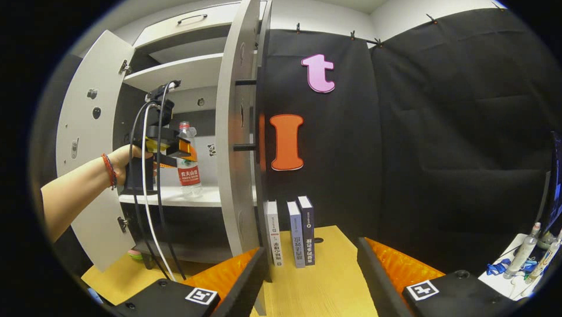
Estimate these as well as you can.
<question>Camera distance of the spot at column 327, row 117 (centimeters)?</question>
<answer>Looks like 94.9 cm.</answer>
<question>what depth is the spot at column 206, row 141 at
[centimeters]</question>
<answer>76.5 cm.</answer>
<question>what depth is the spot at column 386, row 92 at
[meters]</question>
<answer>0.924 m, roughly.</answer>
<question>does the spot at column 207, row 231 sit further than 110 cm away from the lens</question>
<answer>No.</answer>
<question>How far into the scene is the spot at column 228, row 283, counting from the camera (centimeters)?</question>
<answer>Maybe 8.3 cm.</answer>
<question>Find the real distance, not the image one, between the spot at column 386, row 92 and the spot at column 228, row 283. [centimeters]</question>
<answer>That's roughly 119.3 cm.</answer>
